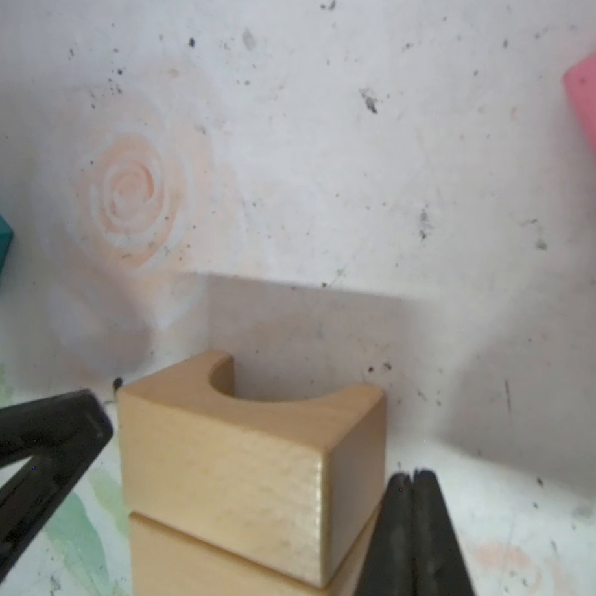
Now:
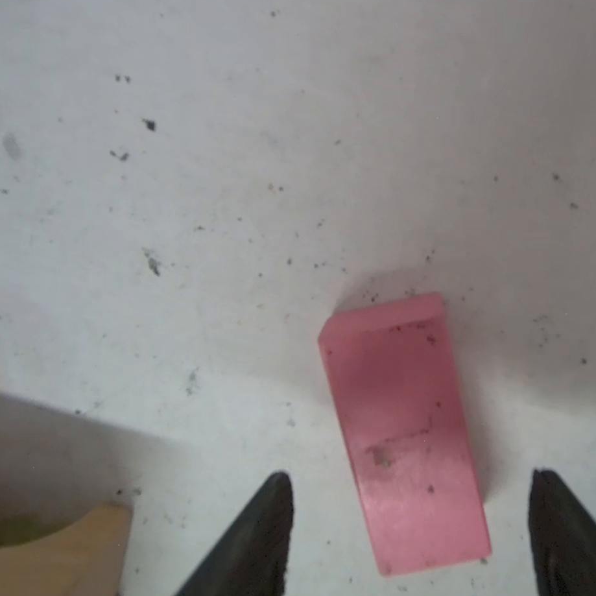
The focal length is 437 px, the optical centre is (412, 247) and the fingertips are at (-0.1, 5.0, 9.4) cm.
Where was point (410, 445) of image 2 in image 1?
out of view
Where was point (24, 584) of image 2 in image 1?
[303, 425]
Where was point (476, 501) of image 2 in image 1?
out of view
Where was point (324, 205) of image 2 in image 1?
out of view
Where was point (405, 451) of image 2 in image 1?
out of view
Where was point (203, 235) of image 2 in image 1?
[412, 52]
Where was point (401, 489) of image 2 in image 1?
out of view
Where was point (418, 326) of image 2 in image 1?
out of view
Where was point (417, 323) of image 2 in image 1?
out of view
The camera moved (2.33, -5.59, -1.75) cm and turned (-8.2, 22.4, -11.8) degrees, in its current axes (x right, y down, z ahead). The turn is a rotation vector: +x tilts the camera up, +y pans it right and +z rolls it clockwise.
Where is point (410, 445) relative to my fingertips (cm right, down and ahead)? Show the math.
In image 1: out of view, so can't triangulate
Depth ≈ 10.0 cm
Right of the camera ≈ 0.0 cm
Down from the camera ≈ 4.2 cm
From the fingertips = (right, down, depth) − fingertips = (0.0, 4.2, 10.0) − (-0.1, 5.0, 9.4) = (0.1, -0.8, 0.6) cm
Between the fingers? maybe
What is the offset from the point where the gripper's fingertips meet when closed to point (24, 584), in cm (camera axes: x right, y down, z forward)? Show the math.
In image 1: (303, 425)
Lens distortion: small
With the camera's turn undone = (303, 425) rotated by (8.2, -22.4, 11.8) degrees = (65, 336)
Parallax in y = 336 − 584 = -248 px
Pixels from centre = 336 − 247 = 89 px
Depth = (focal length × move down − pixels from centre × move ahead) / parallax = (437 × (-5.59) − 89 × (-1.75)) / (-248) = (-2442.83 − (-155.75)) / (-248) = -2287.08 / (-248) = 9.2 cm
Right of the camera ≈ -8.2 cm
Down from the camera ≈ 6.6 cm
From the fingertips = (right, down, depth) − fingertips = (-8.2, 6.6, 9.2) − (-0.1, 5.0, 9.4) = (-8.1, 1.6, -0.2) cm
Between the fingers? no
